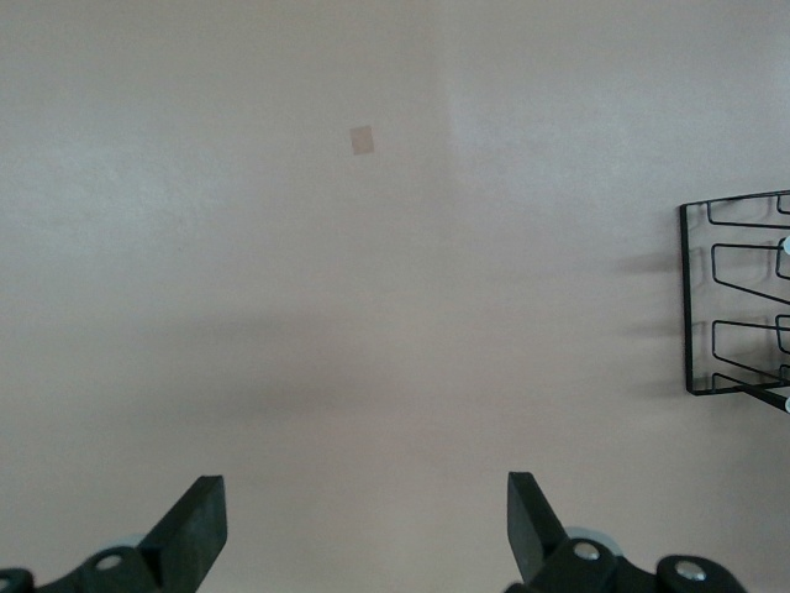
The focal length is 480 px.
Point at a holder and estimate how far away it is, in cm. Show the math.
Location: (728, 303)
Edge pixels: (734, 197), (734, 392)
Size in the image = 392 − 197 = 195 px
Actual size ≈ 22.8 cm
Depth = focal length × actual size ÷ size in the image = 480 × 22.8 ÷ 195 = 56.1 cm
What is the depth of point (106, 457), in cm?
61.6
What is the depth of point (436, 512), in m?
0.608
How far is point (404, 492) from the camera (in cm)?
60.6
